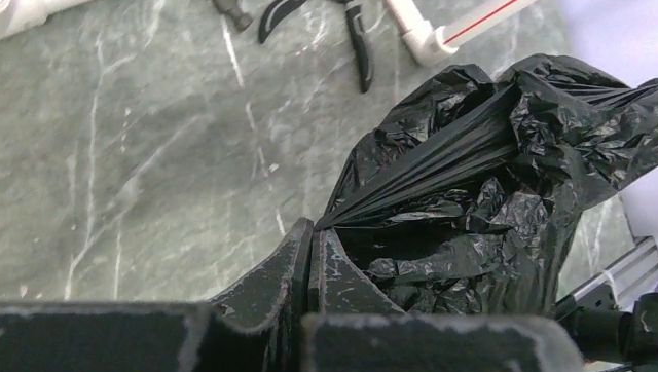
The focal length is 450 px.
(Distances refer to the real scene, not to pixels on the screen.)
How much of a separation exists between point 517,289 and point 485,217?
40 millimetres

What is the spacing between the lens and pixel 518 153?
0.214m

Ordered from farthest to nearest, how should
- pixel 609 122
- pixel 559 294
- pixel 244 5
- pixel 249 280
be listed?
pixel 559 294 > pixel 244 5 > pixel 609 122 > pixel 249 280

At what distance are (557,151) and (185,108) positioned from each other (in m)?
0.283

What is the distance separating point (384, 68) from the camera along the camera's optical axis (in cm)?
49.4

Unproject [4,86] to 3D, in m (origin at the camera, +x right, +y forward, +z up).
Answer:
(-0.225, 0.305, 0.069)

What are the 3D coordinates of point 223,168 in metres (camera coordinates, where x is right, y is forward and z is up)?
(-0.089, 0.377, 0.015)

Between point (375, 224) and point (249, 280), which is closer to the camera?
point (249, 280)

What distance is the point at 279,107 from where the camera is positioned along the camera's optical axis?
0.415 meters

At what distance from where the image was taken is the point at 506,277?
0.208 meters

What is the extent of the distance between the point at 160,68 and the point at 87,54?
0.054m

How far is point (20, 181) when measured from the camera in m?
0.301

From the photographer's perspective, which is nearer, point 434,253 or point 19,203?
point 434,253

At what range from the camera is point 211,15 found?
396 millimetres

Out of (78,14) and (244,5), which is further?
(244,5)

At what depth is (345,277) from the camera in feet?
0.307

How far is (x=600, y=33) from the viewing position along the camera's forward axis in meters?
0.733

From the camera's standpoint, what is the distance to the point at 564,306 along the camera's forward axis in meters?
0.585

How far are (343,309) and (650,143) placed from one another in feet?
0.772

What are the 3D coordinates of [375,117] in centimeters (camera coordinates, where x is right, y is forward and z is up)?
(5.0, 47.5, 7.4)

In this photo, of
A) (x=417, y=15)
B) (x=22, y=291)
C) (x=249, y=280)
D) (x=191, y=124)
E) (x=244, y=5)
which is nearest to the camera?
(x=249, y=280)

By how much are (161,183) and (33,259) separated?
9.9cm

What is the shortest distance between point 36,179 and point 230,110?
156 millimetres
